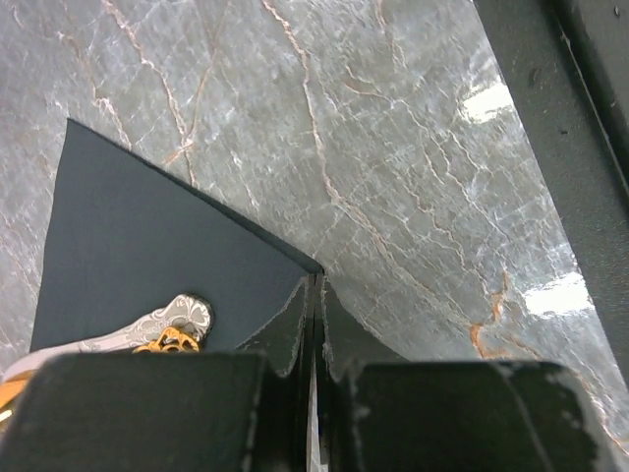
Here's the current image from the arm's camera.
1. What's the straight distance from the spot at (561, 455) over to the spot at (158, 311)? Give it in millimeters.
approximately 214 millimeters
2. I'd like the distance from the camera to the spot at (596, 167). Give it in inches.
approximately 4.8 inches
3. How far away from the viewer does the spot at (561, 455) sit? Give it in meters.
approximately 0.029 meters
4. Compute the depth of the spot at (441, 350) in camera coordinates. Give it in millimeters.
approximately 151 millimeters
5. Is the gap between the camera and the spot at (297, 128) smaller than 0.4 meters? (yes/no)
yes
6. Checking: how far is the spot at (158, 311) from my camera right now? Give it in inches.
approximately 8.4 inches
